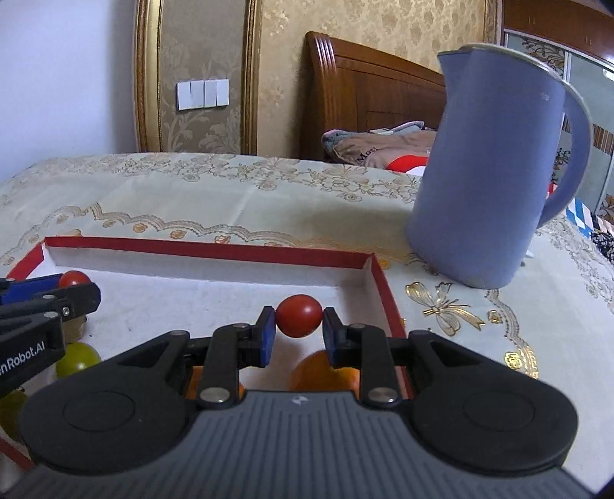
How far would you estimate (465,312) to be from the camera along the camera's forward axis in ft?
0.717

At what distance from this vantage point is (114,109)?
2.312 feet

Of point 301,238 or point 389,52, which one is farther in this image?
point 389,52

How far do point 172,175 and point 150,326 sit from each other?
0.307 meters

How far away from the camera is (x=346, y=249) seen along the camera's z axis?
0.287 m

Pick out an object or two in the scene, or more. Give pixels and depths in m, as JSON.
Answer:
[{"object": "cream tablecloth", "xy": [238, 200], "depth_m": 0.361}, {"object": "red-rimmed tray", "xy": [207, 251], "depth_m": 0.219}, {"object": "blue jug", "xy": [487, 173], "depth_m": 0.211}]

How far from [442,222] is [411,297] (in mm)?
84

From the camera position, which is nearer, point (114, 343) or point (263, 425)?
point (263, 425)

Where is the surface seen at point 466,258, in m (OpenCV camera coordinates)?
(0.164, 0.016, 0.245)

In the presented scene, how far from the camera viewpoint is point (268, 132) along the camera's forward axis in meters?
1.046

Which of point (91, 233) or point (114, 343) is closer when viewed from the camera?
point (114, 343)

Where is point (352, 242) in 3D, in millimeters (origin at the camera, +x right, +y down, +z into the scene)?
(56, 0, 300)

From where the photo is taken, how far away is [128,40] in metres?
0.608

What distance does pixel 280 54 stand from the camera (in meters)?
0.911

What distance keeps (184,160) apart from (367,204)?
34.1 cm

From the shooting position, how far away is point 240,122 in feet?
3.039

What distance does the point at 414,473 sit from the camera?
0.033 m

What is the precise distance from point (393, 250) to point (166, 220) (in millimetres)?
259
